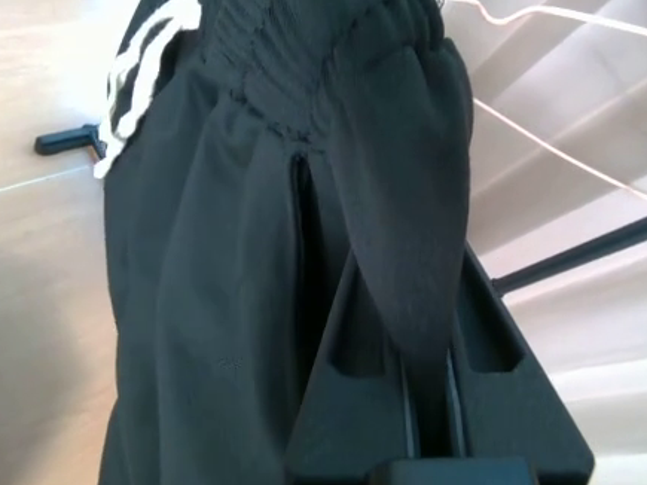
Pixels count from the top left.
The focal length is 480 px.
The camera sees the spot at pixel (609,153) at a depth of 25 in.
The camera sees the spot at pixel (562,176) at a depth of 28 in.
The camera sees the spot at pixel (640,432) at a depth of 29 in.
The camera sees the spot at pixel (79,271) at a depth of 44 in.
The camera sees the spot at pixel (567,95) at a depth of 26 in.
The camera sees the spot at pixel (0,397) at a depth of 38 in.
